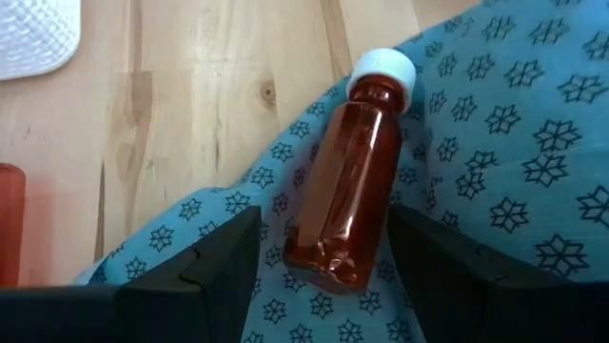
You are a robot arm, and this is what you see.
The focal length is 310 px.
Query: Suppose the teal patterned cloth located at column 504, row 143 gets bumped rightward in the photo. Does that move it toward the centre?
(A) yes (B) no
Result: (B) no
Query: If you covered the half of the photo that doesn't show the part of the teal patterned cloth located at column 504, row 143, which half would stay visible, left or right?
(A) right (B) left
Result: (A) right
